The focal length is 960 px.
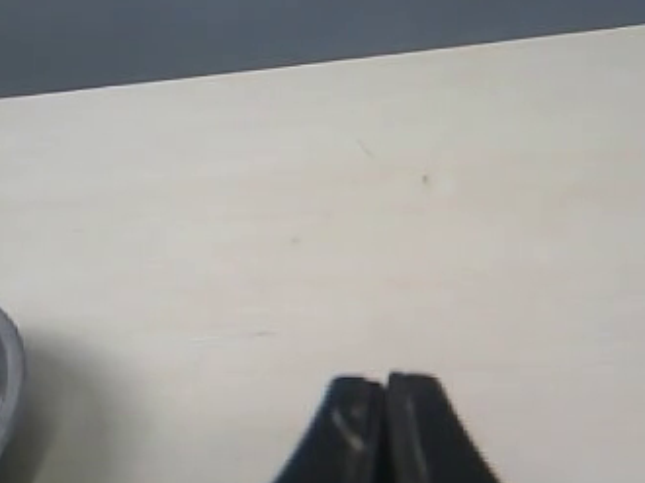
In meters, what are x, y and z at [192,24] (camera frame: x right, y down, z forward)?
(-0.117, -0.195, 0.869)

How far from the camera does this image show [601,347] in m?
0.36

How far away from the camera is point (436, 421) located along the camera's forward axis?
104 millimetres

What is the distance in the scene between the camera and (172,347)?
0.41 metres

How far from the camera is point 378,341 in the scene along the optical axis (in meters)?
0.39

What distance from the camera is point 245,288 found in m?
0.43

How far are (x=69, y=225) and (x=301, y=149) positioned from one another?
12.7cm

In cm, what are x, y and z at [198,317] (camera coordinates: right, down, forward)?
(-5.3, 3.2, 42.2)

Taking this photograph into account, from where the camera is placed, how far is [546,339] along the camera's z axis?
367 mm

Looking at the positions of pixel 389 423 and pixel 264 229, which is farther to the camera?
pixel 264 229

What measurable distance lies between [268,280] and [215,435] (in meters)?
0.09

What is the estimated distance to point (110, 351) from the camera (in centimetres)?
41.4

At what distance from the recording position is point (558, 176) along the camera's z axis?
0.46 meters

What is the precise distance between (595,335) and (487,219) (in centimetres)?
9.3

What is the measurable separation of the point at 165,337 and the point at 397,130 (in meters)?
0.18

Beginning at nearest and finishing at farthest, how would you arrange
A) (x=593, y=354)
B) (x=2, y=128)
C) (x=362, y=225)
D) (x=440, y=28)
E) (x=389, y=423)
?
(x=389, y=423)
(x=593, y=354)
(x=362, y=225)
(x=2, y=128)
(x=440, y=28)

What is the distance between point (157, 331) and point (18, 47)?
22.65 inches

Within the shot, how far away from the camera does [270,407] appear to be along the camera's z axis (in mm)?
370

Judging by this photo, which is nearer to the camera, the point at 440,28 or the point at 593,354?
the point at 593,354

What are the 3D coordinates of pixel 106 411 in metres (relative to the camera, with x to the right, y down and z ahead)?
(-0.083, 0.065, 0.386)

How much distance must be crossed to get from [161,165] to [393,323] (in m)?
0.20

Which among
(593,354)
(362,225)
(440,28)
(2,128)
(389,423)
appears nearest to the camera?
(389,423)

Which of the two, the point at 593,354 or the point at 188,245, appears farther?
the point at 188,245
